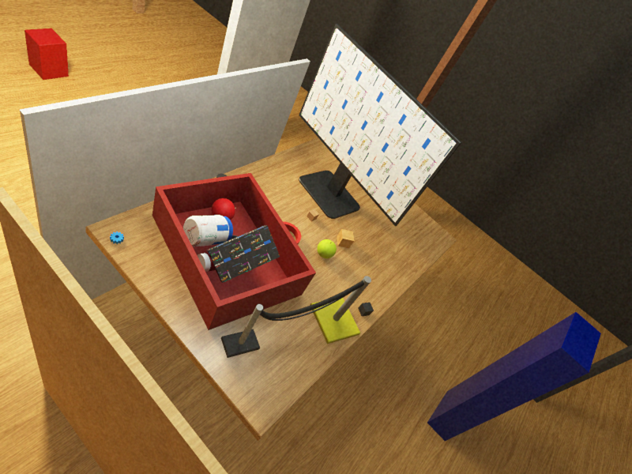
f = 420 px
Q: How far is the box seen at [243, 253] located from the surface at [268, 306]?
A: approximately 0.17 m
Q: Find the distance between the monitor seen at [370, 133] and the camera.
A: approximately 1.35 m
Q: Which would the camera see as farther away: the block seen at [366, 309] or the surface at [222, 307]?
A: the block seen at [366, 309]
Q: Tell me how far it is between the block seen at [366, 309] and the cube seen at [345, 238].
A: approximately 0.26 m
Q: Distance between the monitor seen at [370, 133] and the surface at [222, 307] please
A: approximately 0.73 m
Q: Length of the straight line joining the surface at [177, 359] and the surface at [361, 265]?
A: approximately 1.02 m
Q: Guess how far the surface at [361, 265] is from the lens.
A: approximately 1.42 m
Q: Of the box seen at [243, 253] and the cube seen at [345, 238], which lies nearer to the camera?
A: the box
